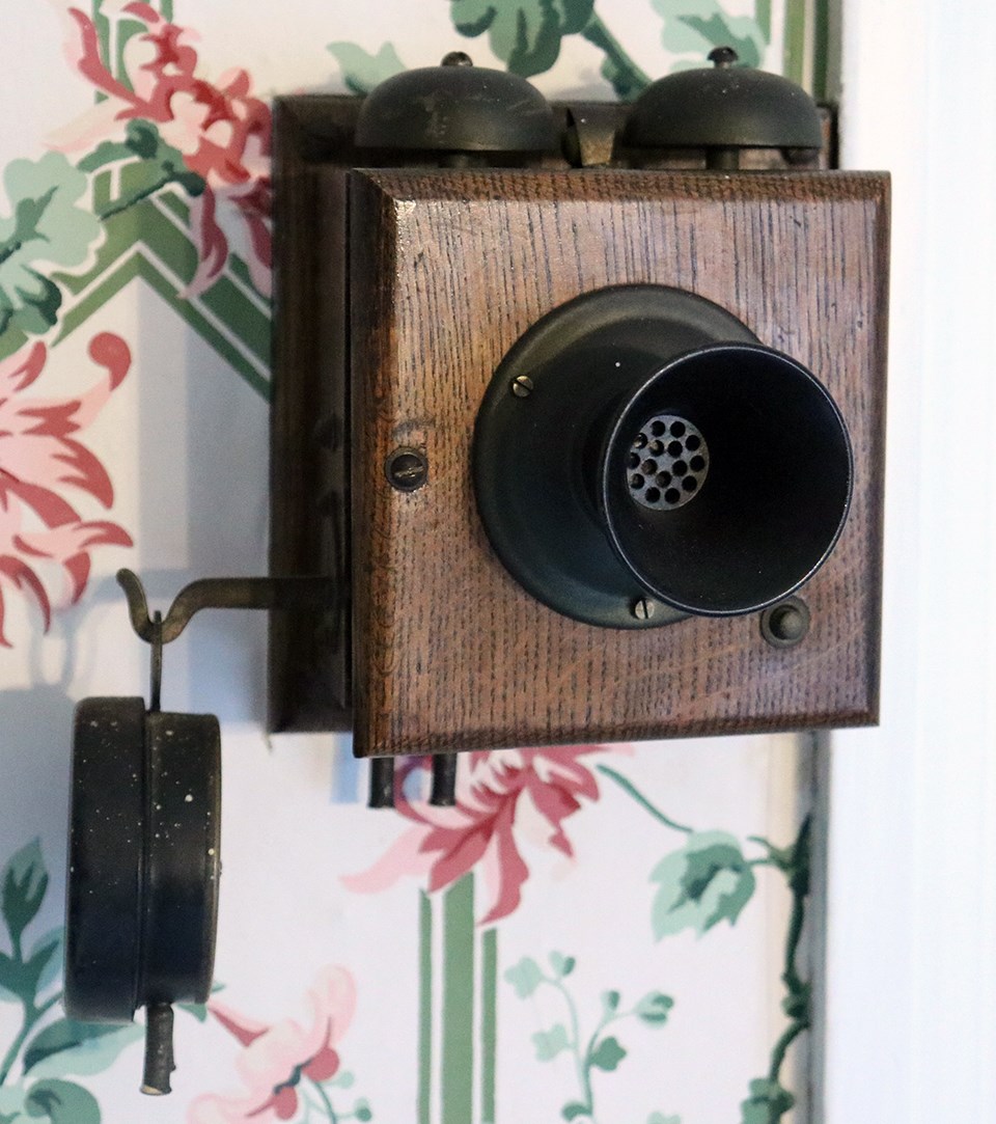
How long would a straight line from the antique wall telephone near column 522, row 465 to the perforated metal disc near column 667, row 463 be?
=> It's about 0.040 meters.
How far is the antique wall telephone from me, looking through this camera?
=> I'd estimate 0.591 meters.
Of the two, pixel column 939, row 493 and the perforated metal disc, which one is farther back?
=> Pixel column 939, row 493 is the farther one.
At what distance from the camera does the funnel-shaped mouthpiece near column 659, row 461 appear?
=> It's 0.602 meters away.
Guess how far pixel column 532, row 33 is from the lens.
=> The camera is 0.686 meters from pixel column 532, row 33.
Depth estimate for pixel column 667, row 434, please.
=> Maybe 0.601 meters.
